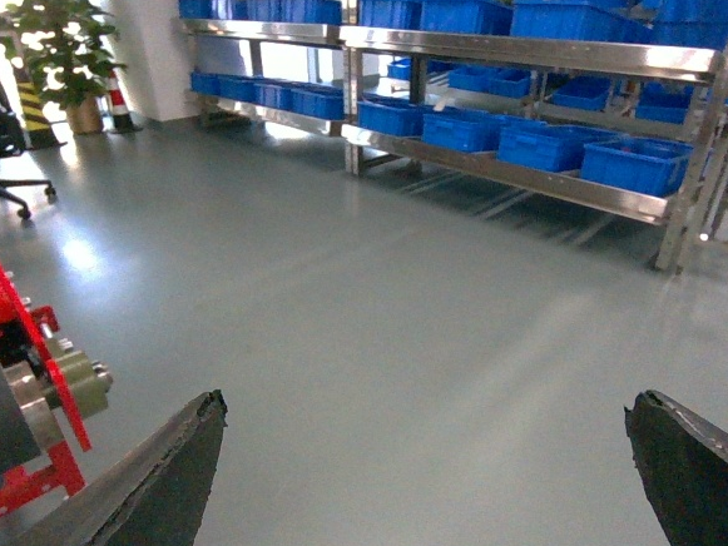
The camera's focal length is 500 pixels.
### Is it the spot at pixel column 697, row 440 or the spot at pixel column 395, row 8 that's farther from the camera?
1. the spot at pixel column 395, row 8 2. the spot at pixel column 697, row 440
1.

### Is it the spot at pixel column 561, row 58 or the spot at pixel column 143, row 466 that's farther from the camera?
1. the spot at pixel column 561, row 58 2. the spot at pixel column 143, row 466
1.

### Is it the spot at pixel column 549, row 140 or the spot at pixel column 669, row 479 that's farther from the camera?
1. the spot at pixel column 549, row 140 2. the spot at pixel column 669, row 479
1.

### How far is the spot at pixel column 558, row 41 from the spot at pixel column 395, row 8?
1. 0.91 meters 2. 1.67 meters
1.

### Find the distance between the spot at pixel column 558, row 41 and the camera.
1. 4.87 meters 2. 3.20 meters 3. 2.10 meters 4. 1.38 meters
3.

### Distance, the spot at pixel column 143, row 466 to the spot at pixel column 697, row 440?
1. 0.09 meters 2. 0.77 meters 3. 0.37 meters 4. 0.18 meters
1.

